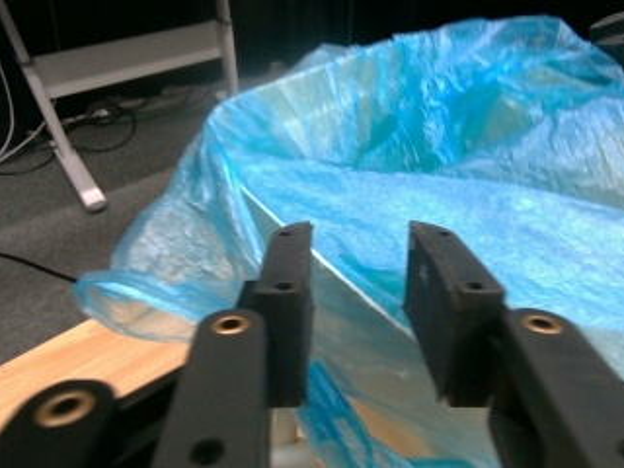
[INFO] spatial distance the surface at x=129, y=133 to the surface at x=320, y=20: 1.25 m
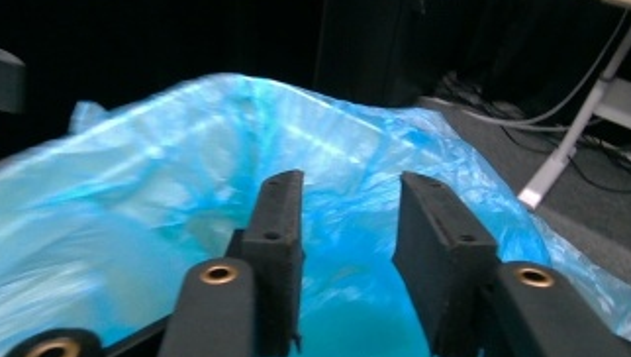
[INFO] spatial distance the surface at x=437, y=352 to the surface at x=559, y=46: 2.00 m
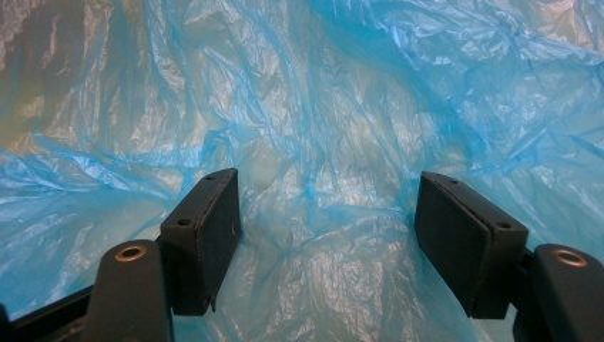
[INFO] spatial distance the surface at x=415, y=47 to the surface at x=482, y=64: 0.03 m
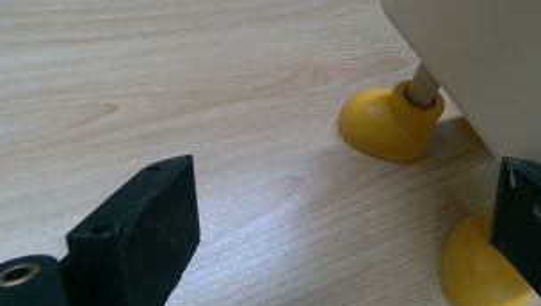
[INFO] spatial distance the surface at x=283, y=22 to the surface at x=534, y=221: 0.19 m
